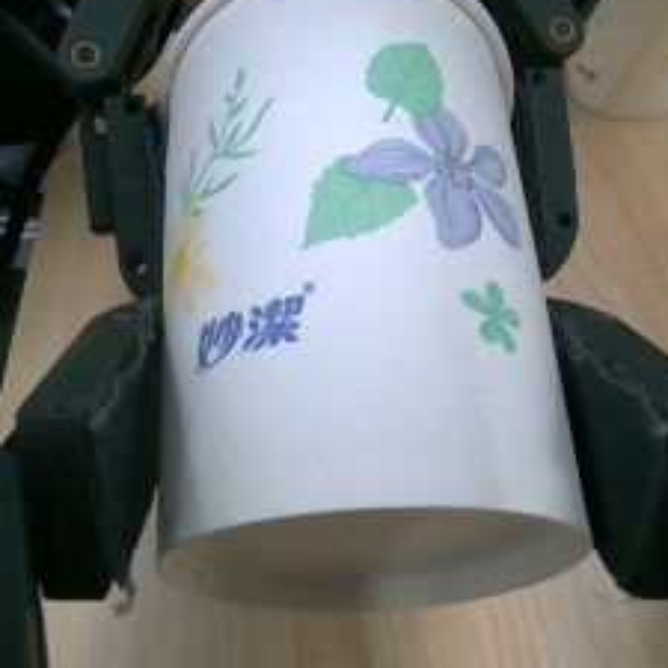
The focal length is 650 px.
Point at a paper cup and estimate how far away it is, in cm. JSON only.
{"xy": [372, 485], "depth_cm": 6.0}
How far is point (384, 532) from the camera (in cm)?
6.6
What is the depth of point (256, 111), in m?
0.082
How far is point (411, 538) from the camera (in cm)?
6.9
